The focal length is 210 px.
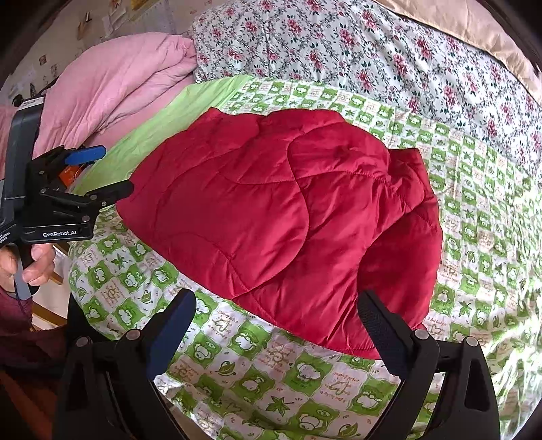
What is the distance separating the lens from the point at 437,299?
7.61 inches

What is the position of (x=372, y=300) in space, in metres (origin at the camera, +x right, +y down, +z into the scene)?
(0.050, 0.034, 0.094)

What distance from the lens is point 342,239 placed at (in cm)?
19.0

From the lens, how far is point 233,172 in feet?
0.795

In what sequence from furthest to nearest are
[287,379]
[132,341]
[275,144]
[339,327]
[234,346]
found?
[275,144] → [234,346] → [287,379] → [339,327] → [132,341]

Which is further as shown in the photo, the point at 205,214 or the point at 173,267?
the point at 173,267

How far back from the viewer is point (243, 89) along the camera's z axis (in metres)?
0.554

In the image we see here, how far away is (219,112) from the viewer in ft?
1.311

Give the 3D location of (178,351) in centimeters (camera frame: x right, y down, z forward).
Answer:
(-13.1, 16.4, 23.0)

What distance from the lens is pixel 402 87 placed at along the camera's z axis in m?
0.364

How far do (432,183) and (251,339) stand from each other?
0.413 m

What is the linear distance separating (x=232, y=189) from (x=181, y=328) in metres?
0.169

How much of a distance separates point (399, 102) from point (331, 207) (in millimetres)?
461

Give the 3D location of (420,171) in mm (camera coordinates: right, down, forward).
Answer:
(218, -90, 246)

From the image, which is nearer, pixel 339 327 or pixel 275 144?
pixel 339 327

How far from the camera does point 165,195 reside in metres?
0.256

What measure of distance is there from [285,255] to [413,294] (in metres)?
0.126

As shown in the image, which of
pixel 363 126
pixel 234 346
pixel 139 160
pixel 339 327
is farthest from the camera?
pixel 139 160

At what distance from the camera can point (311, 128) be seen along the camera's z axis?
0.916 ft

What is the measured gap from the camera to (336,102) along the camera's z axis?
454 mm

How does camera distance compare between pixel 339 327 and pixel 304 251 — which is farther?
pixel 304 251

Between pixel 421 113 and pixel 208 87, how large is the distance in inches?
27.57

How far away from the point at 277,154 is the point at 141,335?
239mm
